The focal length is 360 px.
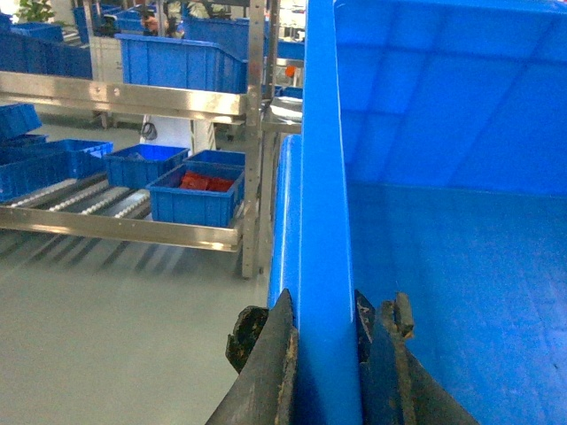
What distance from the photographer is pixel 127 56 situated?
123.8 cm

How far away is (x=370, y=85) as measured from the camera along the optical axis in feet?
0.770

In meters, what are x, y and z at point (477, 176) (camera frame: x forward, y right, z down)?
(0.314, 0.163, -0.039)

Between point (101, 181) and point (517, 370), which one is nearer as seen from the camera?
point (517, 370)

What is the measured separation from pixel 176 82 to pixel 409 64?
3.975 ft

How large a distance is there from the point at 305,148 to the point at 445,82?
15.9cm

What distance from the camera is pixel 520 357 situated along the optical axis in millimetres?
242

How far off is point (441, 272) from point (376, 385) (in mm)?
233

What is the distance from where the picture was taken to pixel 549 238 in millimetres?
303

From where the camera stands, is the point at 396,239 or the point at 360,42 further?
the point at 396,239

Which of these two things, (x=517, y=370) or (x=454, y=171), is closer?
(x=517, y=370)

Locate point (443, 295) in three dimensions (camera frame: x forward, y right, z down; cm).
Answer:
(26.7, 11.3, 5.6)

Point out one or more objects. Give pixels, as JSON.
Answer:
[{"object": "shelf", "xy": [125, 199]}]

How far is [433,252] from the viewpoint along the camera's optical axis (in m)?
0.287

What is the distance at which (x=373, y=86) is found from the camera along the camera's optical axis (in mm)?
236

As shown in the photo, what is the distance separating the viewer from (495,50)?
8.40 inches

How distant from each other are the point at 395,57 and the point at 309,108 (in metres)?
0.116

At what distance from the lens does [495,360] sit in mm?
240
